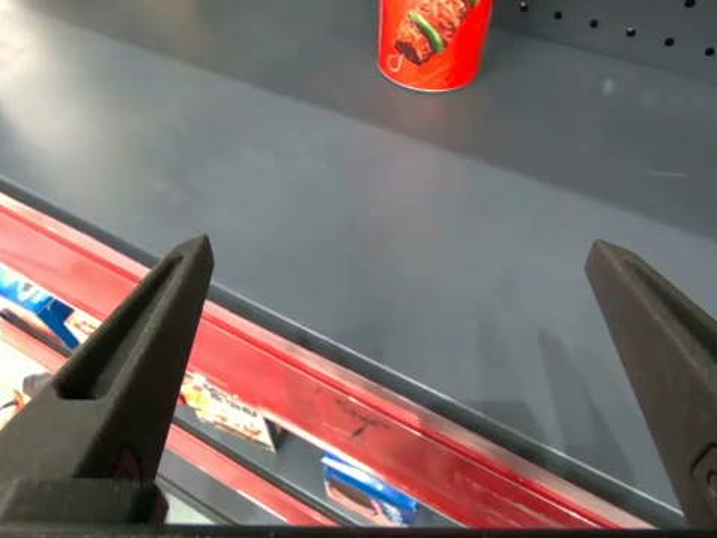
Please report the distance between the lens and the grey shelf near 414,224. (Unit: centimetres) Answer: 24.7 centimetres
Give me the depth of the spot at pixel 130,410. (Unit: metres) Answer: 0.080 metres
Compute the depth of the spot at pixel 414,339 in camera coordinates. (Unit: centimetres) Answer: 21.1 centimetres
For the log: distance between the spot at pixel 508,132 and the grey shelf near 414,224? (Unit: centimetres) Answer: 9.2 centimetres
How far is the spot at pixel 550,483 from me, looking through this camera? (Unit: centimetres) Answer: 17.8 centimetres
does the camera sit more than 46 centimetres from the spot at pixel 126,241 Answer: no
